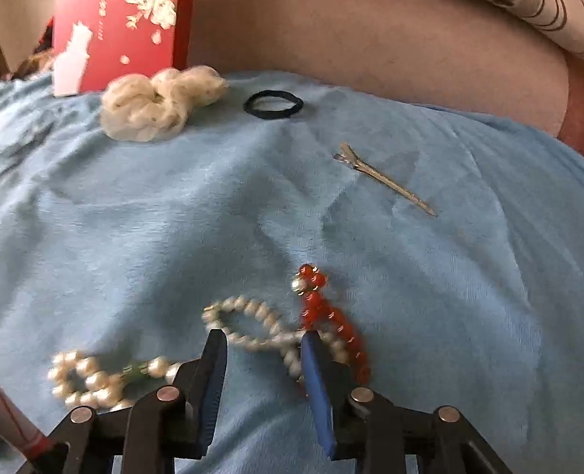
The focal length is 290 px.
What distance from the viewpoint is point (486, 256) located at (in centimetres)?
16.0

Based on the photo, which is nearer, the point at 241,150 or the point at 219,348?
the point at 219,348

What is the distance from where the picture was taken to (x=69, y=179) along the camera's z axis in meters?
0.186

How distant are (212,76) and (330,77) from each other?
17.6 centimetres

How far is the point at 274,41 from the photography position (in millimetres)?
324

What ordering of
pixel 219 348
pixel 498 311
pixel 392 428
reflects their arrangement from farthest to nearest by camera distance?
pixel 498 311, pixel 219 348, pixel 392 428

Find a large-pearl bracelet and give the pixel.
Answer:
(95, 376)

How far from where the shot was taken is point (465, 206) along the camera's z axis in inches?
7.45

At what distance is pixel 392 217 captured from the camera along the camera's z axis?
18.0 cm

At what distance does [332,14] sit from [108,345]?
40.4cm

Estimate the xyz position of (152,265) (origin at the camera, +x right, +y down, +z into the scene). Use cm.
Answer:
(-7.1, 1.4, 13.7)

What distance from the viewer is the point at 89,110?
268 mm

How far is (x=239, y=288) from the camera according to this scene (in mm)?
142

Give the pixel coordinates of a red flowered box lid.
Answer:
(123, 5)

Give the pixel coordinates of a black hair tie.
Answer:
(273,104)

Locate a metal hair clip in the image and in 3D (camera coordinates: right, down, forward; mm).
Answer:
[384,178], at (66, -42, 200)

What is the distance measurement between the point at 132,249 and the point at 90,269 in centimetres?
3.1

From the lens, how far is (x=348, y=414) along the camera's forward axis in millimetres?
70

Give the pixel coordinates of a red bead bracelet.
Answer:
(331, 319)

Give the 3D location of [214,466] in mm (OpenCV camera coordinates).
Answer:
(-31, 96, 92)

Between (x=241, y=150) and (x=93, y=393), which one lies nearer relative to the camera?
(x=93, y=393)

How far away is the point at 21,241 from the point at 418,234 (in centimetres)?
27.6

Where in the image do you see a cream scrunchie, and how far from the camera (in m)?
(159, 100), 0.226 m
